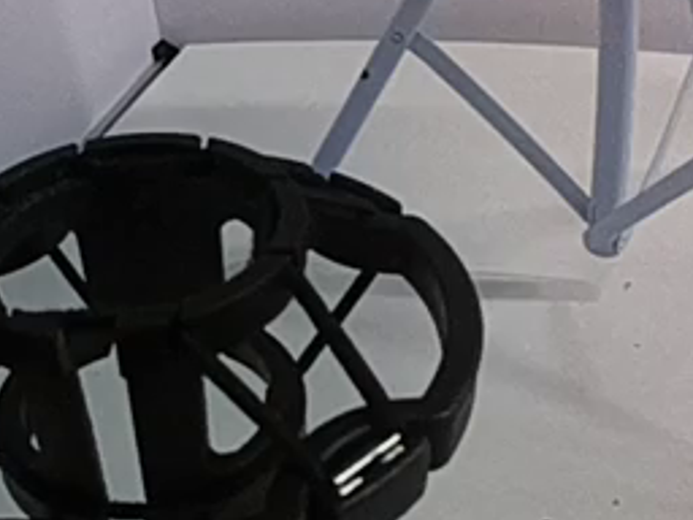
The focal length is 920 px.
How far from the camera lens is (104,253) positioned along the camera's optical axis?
14.9 cm

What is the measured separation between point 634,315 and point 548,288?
0.050 m

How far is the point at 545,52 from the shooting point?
0.800 meters

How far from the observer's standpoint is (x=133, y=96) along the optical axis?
80.8cm

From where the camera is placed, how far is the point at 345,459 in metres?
0.107

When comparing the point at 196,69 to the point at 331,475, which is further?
the point at 196,69

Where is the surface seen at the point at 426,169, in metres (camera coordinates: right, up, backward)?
(0.054, 0.060, -0.616)

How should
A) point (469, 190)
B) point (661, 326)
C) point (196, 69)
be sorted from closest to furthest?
point (661, 326) < point (469, 190) < point (196, 69)

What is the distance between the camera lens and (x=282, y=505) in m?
0.103

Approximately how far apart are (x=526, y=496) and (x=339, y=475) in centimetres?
27.9

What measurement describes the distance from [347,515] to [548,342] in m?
0.361

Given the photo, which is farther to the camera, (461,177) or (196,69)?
(196,69)

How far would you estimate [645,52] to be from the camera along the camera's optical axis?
80.7cm

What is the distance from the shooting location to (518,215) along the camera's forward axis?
56.0 cm

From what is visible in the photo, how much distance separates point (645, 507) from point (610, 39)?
207 mm

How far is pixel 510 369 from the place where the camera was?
436 mm

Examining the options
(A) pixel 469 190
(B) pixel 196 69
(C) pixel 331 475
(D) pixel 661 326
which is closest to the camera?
(C) pixel 331 475

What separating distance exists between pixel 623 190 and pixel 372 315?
0.471 feet

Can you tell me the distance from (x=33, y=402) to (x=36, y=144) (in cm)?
59.0

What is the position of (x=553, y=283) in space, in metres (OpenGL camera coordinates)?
(0.113, -0.010, -0.498)

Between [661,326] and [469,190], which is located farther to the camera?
[469,190]

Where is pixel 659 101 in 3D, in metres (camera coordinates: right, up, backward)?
(0.250, 0.128, -0.707)

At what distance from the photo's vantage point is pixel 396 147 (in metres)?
0.648
